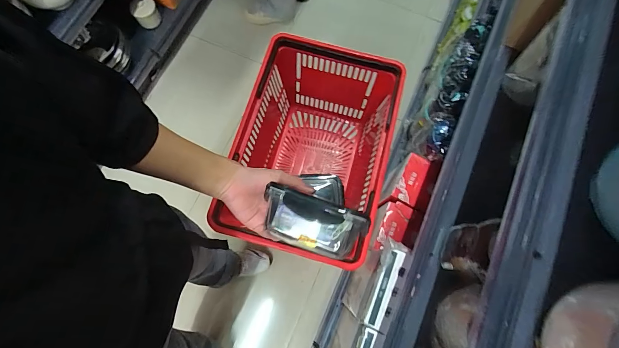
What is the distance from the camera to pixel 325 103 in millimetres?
882

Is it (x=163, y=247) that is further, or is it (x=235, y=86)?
(x=235, y=86)

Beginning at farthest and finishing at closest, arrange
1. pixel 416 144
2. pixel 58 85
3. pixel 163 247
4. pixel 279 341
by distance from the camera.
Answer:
pixel 279 341, pixel 416 144, pixel 163 247, pixel 58 85

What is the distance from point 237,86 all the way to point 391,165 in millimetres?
818

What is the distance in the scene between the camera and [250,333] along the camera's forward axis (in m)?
1.474

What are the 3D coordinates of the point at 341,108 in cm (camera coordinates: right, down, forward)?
(9.2, -18.6, 88.3)

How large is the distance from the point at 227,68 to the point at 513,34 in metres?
1.151

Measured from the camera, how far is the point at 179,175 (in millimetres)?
428

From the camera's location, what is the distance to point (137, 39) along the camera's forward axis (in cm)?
127.2

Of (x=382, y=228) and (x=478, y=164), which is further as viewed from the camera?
(x=382, y=228)

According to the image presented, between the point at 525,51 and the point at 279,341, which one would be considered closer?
the point at 525,51

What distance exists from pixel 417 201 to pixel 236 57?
3.428 ft

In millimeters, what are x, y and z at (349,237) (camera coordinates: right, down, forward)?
(46, 74, 361)

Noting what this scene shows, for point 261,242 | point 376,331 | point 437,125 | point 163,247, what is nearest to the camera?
point 163,247

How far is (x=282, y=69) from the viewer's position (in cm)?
79.7

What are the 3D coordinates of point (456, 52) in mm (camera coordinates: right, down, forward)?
(475, -394, 1003)

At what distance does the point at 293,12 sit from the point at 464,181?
1092 millimetres

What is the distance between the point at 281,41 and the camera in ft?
2.316

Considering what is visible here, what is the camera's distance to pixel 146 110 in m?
0.385

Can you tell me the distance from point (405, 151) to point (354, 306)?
1.825 feet

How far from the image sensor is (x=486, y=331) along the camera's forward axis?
1.153ft

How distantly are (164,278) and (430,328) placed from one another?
472mm

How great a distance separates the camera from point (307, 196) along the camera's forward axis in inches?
14.19
